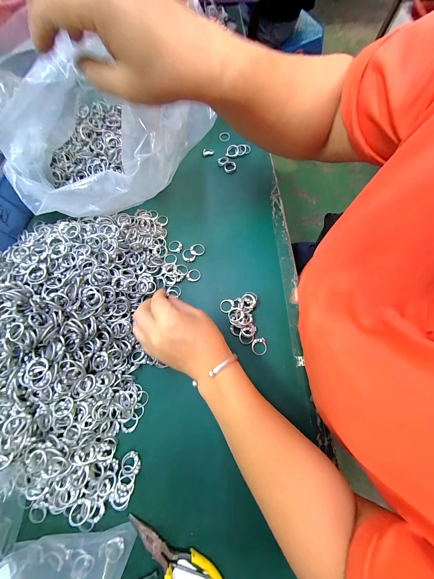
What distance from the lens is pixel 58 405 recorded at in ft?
0.755

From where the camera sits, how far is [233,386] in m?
0.203

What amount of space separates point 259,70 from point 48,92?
0.292m

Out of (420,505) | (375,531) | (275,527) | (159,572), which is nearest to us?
(420,505)

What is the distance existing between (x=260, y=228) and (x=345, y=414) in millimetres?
272

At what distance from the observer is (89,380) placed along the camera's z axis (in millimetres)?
244

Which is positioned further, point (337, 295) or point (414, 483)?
point (337, 295)

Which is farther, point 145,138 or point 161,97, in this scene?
point 145,138

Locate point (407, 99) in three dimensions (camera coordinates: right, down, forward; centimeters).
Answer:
(14.7, -14.7, 15.6)

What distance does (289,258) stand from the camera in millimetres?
325

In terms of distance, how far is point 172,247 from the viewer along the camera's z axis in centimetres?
33.7

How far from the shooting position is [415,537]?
0.427 ft

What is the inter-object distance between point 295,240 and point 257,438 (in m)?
1.160

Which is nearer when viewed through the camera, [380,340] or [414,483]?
[414,483]

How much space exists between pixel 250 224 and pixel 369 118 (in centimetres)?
18.6

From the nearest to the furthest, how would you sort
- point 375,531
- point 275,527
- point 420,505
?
point 420,505
point 375,531
point 275,527

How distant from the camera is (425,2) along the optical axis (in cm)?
78.6

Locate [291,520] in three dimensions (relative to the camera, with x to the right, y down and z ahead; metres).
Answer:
(0.061, 0.187, 0.164)

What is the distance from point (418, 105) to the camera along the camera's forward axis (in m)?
0.152

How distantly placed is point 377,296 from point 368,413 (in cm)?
9.7

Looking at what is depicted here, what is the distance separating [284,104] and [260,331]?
0.855 feet

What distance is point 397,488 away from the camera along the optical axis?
0.137 meters

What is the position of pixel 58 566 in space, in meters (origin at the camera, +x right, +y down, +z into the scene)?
(-0.176, 0.307, 0.225)
